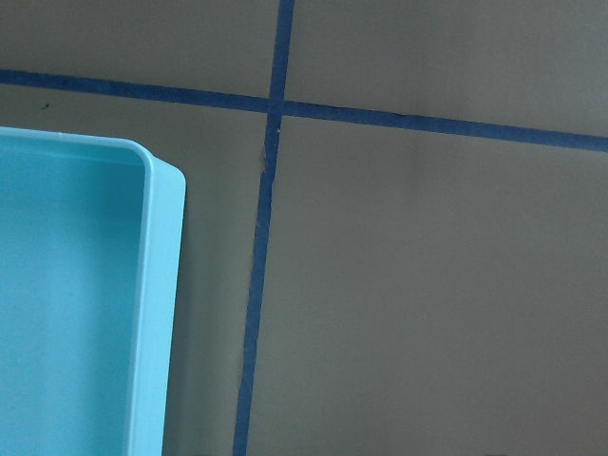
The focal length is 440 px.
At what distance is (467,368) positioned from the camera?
0.335 m

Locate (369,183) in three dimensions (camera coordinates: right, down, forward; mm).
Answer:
(47, -31, 322)

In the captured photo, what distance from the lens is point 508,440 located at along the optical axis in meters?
0.340

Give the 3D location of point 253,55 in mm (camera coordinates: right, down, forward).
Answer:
(-37, -122, 314)

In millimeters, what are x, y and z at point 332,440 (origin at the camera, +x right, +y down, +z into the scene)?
(21, 164, 337)

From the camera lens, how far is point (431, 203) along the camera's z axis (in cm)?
32.5

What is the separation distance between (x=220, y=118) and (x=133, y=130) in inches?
2.49

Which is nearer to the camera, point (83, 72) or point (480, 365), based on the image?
point (83, 72)

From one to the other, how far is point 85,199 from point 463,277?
28.2 centimetres

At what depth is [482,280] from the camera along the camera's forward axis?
1.083 feet

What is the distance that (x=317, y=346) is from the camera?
33.1 centimetres

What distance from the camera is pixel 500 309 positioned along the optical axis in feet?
1.089

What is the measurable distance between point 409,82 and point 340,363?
0.703 feet

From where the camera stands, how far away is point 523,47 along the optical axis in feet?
1.040

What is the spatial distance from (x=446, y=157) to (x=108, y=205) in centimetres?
24.8

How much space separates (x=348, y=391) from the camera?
33.5cm

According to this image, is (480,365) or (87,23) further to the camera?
(480,365)

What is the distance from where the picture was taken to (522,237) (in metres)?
0.328

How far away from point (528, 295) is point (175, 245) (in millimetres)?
262

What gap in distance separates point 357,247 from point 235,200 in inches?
3.80
